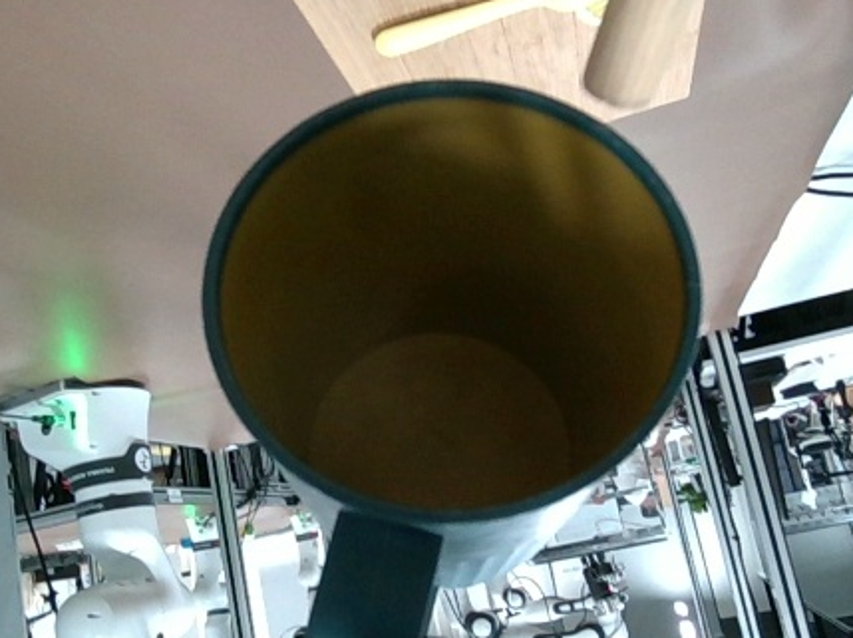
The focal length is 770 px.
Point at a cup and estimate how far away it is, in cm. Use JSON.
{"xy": [454, 299], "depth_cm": 18.1}
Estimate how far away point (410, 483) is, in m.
0.184
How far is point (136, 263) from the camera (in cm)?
75.3
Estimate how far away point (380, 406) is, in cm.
19.2
